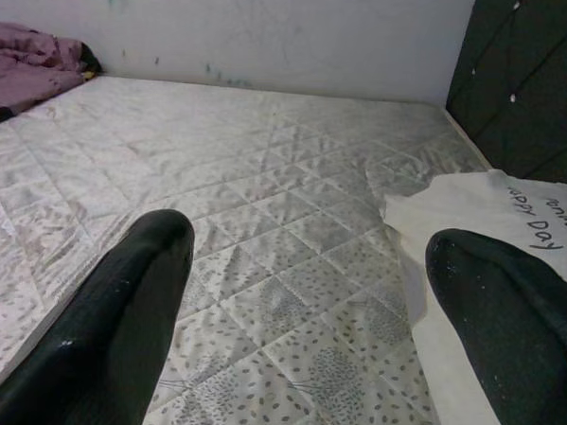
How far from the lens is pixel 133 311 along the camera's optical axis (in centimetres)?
6.7

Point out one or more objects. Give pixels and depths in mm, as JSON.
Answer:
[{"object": "pink cloth", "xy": [27, 63], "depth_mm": 1290}]

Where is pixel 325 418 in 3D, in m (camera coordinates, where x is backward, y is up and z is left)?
(-0.414, -0.226, -0.045)

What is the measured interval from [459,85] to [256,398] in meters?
1.135

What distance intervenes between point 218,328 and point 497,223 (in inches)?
15.15

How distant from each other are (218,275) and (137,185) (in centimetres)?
31.8

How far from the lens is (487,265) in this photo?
0.248ft

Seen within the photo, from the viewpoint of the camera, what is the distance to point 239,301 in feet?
1.785

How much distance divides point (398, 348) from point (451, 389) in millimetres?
136

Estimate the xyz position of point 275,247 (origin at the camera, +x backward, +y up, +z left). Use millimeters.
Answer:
(-649, -60, 13)

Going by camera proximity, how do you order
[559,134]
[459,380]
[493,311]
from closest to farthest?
[493,311] → [459,380] → [559,134]

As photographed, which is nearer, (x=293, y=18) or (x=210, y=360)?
(x=210, y=360)

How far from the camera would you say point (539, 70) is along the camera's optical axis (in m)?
0.796

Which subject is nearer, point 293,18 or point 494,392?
point 494,392

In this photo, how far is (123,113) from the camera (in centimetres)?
110.5

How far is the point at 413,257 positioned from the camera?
52.5 cm

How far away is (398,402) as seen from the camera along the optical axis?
0.435m

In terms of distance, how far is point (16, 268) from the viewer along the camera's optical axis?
574 mm
